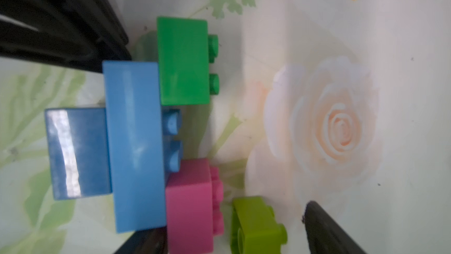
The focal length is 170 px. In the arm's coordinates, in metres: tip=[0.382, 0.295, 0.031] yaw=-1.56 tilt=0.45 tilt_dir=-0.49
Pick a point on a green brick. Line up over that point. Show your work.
Green brick: pixel (183, 61)
Where the gripper would land: (232, 185)
Error right in the image ≈ -0.027 m
Error up in the image ≈ 0.069 m
Image right, in the arm's axes = (cos(yaw), sin(yaw)) = (cos(-1.56), sin(-1.56)) = (0.011, -1.000)
Image up, in the arm's axes = (-sin(yaw), cos(yaw)) = (1.000, 0.011)
Move = error right · image right + error up · image up = -0.027 · (0.011, -1.000) + 0.069 · (1.000, 0.011) = (0.069, 0.028) m
Target = tip + move = (0.382, 0.295) + (0.069, 0.028) = (0.451, 0.323) m
Length of the move = √(0.069² + 0.028²) = 0.074 m
Lined up to begin with (within 0.02 m)? 0.074 ≥ 0.02, so no
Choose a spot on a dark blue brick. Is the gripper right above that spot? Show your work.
Dark blue brick: pixel (77, 153)
Where the gripper would land: (232, 185)
Error right in the image ≈ -0.069 m
Error up in the image ≈ 0.035 m
Image right, in the arm's axes = (cos(yaw), sin(yaw)) = (cos(-1.56), sin(-1.56)) = (0.011, -1.000)
Image up, in the arm's axes = (-sin(yaw), cos(yaw)) = (1.000, 0.011)
Move = error right · image right + error up · image up = -0.069 · (0.011, -1.000) + 0.035 · (1.000, 0.011) = (0.034, 0.069) m
Target = tip + move = (0.382, 0.295) + (0.034, 0.069) = (0.416, 0.364) m
Length of the move = √(0.034² + 0.069²) = 0.077 m
Lined up (within 0.02 m)? 0.077 ≥ 0.02, so no
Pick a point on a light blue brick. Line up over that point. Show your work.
Light blue brick: pixel (133, 145)
Where the gripper would land: (232, 185)
Error right in the image ≈ -0.047 m
Error up in the image ≈ 0.038 m
Image right, in the arm's axes = (cos(yaw), sin(yaw)) = (cos(-1.56), sin(-1.56)) = (0.011, -1.000)
Image up, in the arm's axes = (-sin(yaw), cos(yaw)) = (1.000, 0.011)
Move = error right · image right + error up · image up = -0.047 · (0.011, -1.000) + 0.038 · (1.000, 0.011) = (0.037, 0.047) m
Target = tip + move = (0.382, 0.295) + (0.037, 0.047) = (0.419, 0.342) m
Length of the move = √(0.037² + 0.047²) = 0.060 m
Lined up to begin with (within 0.02 m)? 0.060 ≥ 0.02, so no
